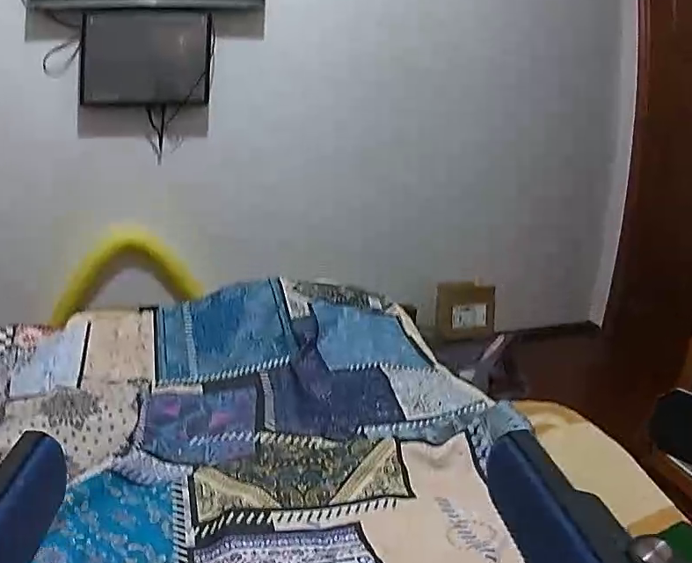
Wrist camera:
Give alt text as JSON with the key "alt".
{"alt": "A patchwork-patterned cover in front of a pale wall with a mounted screen, a yellow arch and a cardboard box"}
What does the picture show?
A room seen between two dark blue gripper fingers, with a patchwork-patterned cover in front, a yellow arch behind it, a cardboard box by the wall and a dark screen mounted above.
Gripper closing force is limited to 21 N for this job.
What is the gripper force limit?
21 N
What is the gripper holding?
The gripper doesn't appear to be holding anything.
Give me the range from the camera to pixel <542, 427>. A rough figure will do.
2 ft.
